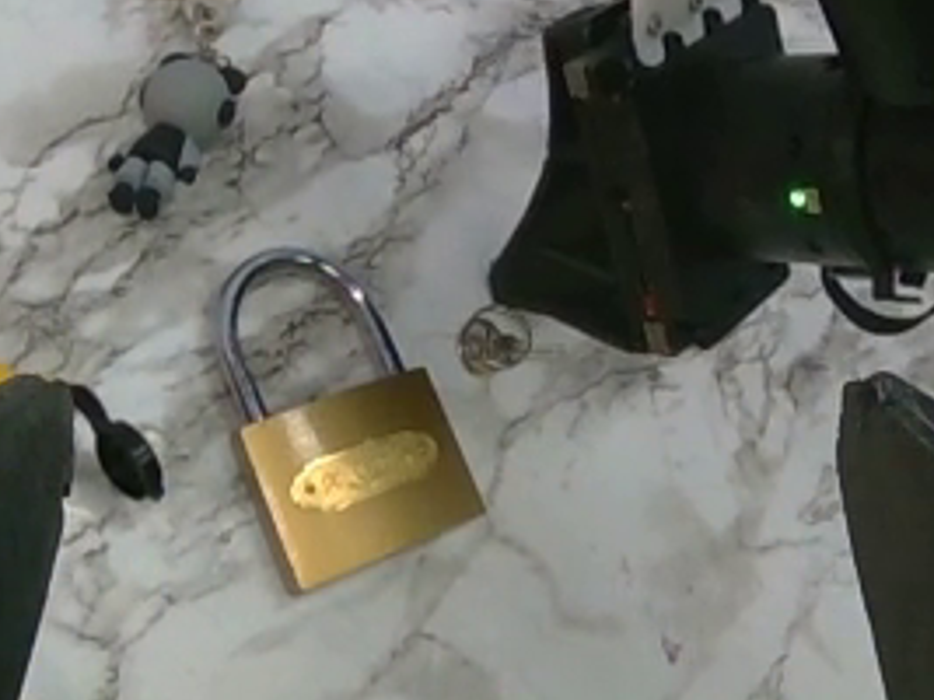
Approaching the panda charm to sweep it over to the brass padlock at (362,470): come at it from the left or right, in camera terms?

Left.

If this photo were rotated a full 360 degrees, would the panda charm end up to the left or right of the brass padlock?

Left.

